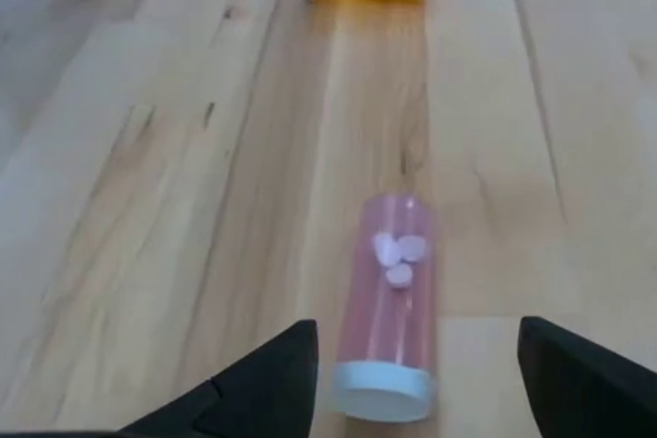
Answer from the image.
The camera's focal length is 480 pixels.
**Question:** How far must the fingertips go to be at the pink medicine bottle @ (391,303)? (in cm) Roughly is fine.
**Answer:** Approximately 3 cm.

